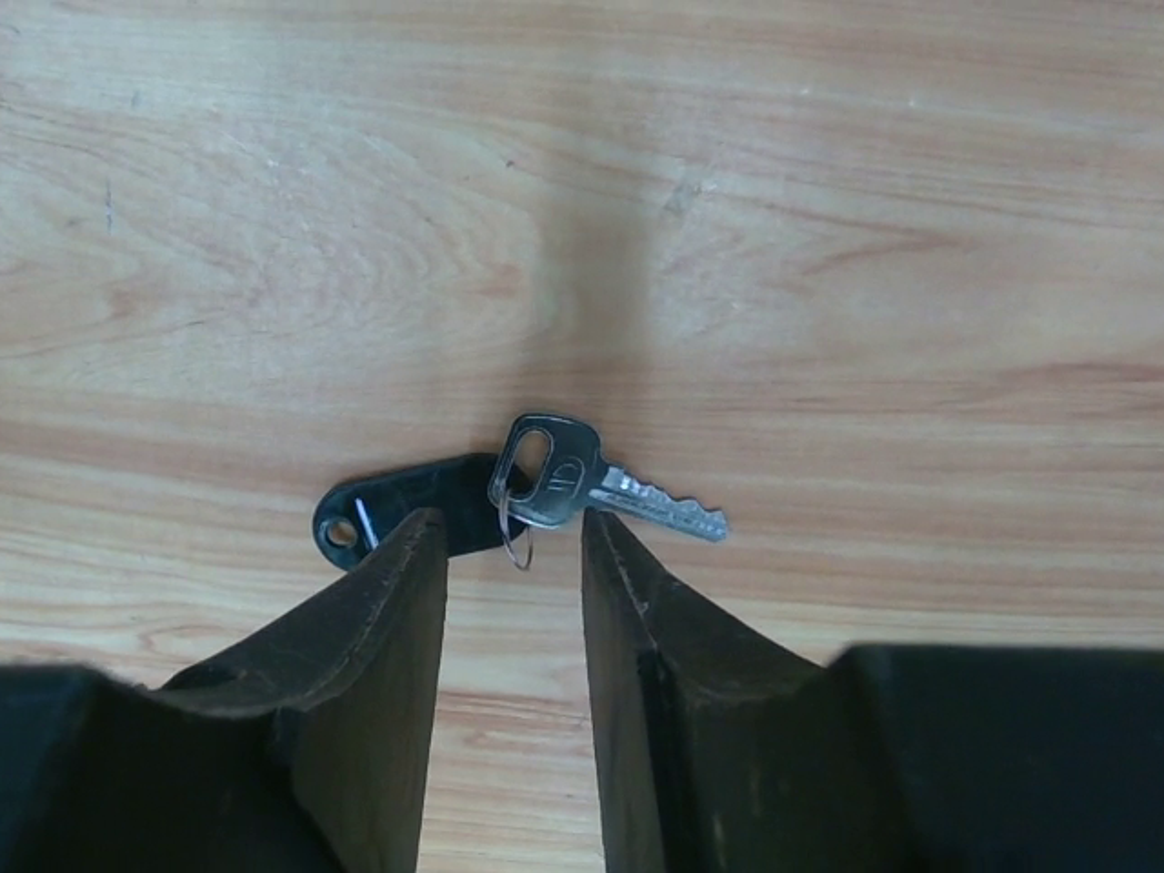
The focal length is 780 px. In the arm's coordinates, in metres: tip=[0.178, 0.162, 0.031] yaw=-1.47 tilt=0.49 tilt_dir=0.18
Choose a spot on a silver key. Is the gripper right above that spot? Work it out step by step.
Silver key: pixel (606, 481)
Spot straight below the gripper: (490, 485)
Error right in the image ~ 0.025 m
Error up in the image ~ 0.000 m
Image right, in the arm's axes = (cos(yaw), sin(yaw)) = (cos(-1.47), sin(-1.47)) = (0.101, -0.995)
Image up, in the arm's axes = (-sin(yaw), cos(yaw)) = (0.995, 0.101)
Move = error right * image right + error up * image up = 0.025 * (0.101, -0.995) + 0.000 * (0.995, 0.101) = (0.003, -0.025) m
New position = tip + move = (0.178, 0.162) + (0.003, -0.025) = (0.181, 0.137) m
Length of the move = sqrt(0.003**2 + (-0.025)**2) = 0.025 m
Lined up (within 0.02 m)? 0.025 >= 0.02, so no
